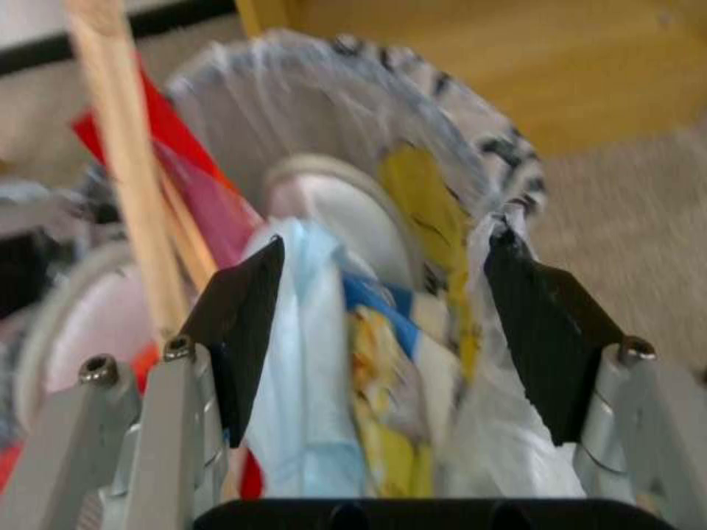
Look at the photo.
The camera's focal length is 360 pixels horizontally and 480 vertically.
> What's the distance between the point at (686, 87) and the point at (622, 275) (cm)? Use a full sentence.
Taking depth into account, the point at (686, 87) and the point at (622, 275) are 24.6 centimeters apart.
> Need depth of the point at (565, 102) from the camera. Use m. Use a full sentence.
Measured from the camera, the point at (565, 102) is 0.509 meters away.
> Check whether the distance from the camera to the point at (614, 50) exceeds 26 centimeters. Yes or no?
yes
